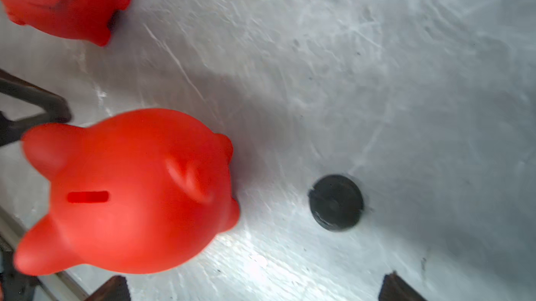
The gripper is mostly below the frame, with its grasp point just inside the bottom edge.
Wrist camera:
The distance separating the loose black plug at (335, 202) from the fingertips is 92 millimeters.
